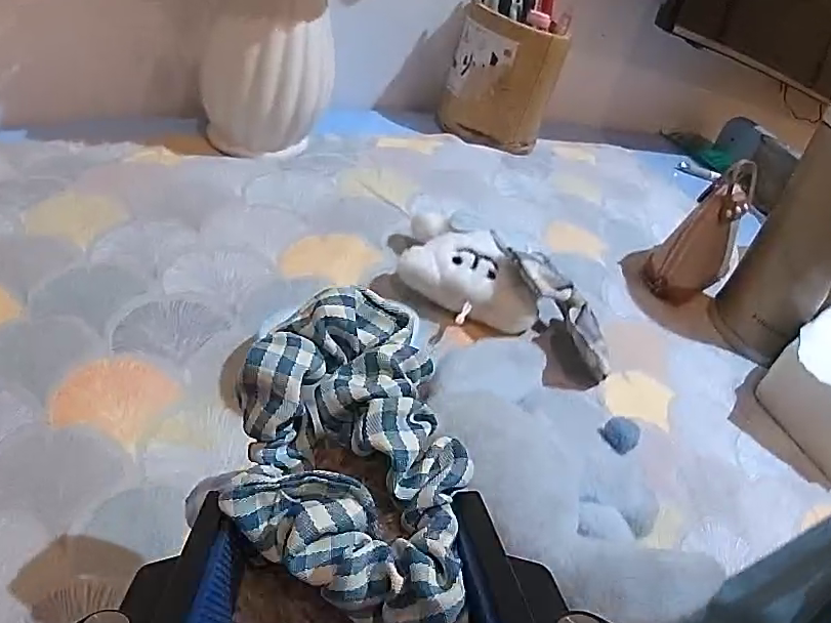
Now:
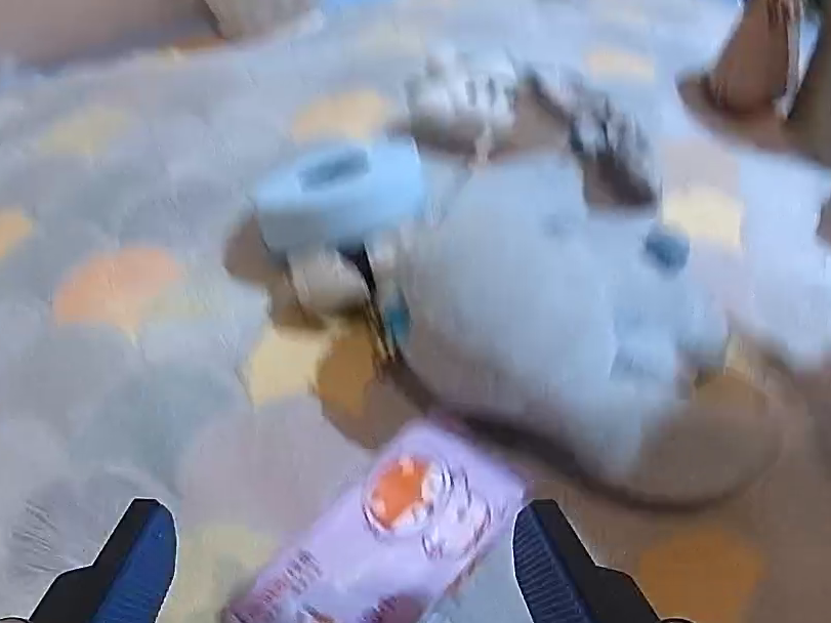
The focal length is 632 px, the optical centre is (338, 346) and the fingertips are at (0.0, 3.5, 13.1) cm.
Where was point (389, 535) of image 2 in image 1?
out of view
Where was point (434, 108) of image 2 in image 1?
[421, 269]
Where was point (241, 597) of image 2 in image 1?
out of view
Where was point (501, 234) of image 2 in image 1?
[488, 409]
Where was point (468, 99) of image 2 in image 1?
[454, 270]
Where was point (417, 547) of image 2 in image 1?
out of view
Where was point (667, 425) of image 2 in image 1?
[617, 579]
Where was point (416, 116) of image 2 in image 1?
[402, 271]
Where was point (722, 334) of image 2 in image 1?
[653, 505]
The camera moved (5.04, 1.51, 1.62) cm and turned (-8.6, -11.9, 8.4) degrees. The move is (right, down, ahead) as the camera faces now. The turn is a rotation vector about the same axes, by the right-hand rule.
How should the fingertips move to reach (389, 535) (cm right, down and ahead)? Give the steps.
Same point in image 1: out of view, so can't triangulate
Depth by eye ≈ 15.6 cm
Right of the camera = (x - centre x) * depth / focal length = (389 - 338) * 15.6 / 632 = 1.3 cm
Down from the camera = (y - centre y) * depth / focal length = (535 - 346) * 15.6 / 632 = 4.7 cm
Offset = (right, down, depth) - fingertips = (1.3, 4.7, 15.6) - (0.0, 3.5, 13.1) = (1.3, 1.2, 2.5) cm
If I closed now, would that point be between the fingertips? no
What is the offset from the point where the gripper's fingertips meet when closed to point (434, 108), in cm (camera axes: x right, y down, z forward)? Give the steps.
Same point in image 1: (421, 269)
Lens distortion: small
With the camera's turn undone = (421, 269) rotated by (8.6, 11.9, -8.4) degrees = (544, 141)
Shift in x = 544 - 434 = 110 px
Pixels from centre = 544 - 338 = 206 px
Depth = (focal length * move right - pixels from centre * move ahead) / shift = (632 * 5.04 - 206 * 1.62) / 110 = (3185.28 - 333.72) / 110 = 2851.56 / 110 = 25.9 cm
Right of the camera ≈ 4.2 cm
Down from the camera ≈ -10.4 cm
Offset = (right, down, depth) - fingertips = (4.2, -10.4, 25.9) - (0.0, 3.5, 13.1) = (4.2, -13.9, 12.8) cm
If I closed now, would that point be between the fingertips? no
